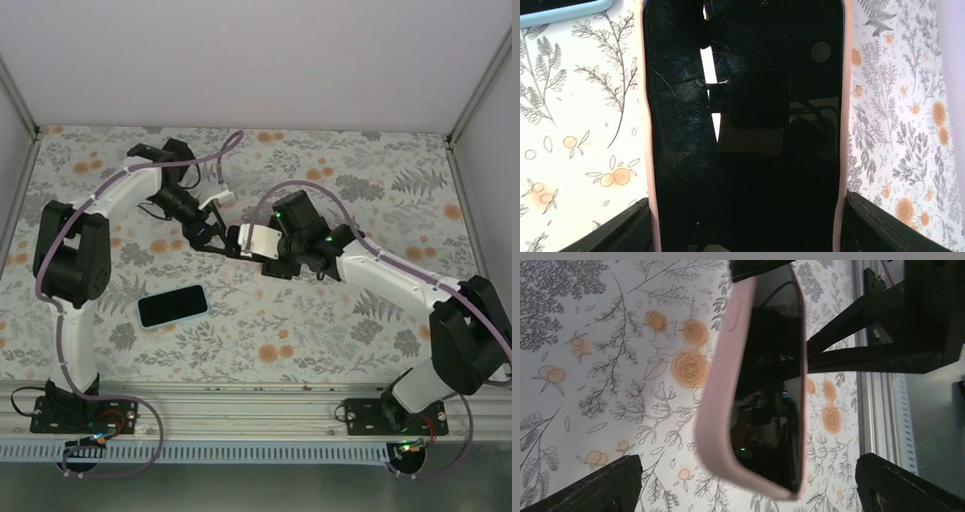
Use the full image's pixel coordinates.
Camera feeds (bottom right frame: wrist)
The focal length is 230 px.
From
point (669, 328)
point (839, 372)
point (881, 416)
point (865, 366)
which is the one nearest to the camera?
point (865, 366)

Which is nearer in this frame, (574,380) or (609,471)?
(609,471)

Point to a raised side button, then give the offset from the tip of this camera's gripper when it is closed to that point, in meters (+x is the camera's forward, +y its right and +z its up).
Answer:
(733, 312), offset (-0.005, -0.006, 0.063)

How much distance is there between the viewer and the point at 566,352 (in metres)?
0.172

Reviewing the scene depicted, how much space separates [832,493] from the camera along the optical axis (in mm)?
278

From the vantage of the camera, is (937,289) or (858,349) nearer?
(937,289)

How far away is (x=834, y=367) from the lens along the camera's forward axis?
0.144m

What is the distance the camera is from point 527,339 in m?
0.161

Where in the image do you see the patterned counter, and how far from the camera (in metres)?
[598, 338], 0.185 metres

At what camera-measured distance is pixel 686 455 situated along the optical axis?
19.9cm

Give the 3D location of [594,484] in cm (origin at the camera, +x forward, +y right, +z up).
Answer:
(6.8, -4.5, -3.0)

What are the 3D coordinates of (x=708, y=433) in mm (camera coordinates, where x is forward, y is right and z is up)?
(65, -10, -14)

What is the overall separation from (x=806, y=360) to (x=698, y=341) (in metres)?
0.125

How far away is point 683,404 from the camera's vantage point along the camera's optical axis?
0.209m

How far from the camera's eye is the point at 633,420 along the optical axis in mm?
184

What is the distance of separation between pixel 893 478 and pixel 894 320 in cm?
10.6

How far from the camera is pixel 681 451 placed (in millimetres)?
197

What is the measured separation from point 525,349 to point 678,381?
11.0 centimetres
